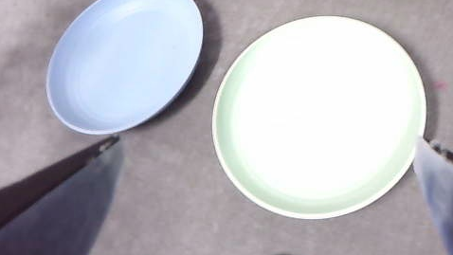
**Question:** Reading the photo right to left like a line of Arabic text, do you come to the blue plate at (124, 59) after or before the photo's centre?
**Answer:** after

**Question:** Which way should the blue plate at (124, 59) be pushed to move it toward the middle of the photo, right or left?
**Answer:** right

